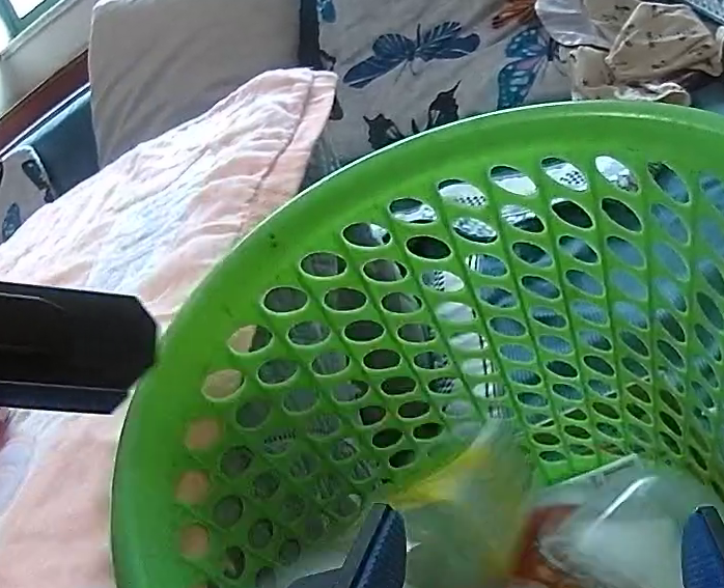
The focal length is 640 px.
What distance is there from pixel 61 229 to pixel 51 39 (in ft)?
5.79

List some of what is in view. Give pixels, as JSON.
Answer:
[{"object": "blurred clear domed plastic cup", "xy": [632, 530]}]

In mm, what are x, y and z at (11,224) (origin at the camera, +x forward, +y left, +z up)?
(1393, 874, 184)

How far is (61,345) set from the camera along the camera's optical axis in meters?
0.11

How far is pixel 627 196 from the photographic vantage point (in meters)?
0.25

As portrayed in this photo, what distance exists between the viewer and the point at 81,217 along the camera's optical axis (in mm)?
554

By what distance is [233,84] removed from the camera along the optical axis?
119.8cm

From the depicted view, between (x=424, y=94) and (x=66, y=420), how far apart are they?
2.986ft

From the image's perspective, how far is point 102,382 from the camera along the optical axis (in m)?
0.12

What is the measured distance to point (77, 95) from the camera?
147.1cm

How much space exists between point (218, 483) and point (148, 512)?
3.9cm

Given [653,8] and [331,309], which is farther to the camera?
[653,8]

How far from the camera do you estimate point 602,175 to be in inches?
10.02

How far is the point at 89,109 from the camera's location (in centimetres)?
137.1

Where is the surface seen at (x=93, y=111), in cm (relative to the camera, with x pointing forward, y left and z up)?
(128.1, 60.9, 39.8)

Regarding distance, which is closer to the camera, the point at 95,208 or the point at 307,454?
the point at 307,454

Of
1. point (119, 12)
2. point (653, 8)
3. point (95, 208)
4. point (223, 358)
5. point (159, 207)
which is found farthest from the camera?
point (119, 12)

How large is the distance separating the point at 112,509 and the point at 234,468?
0.06m
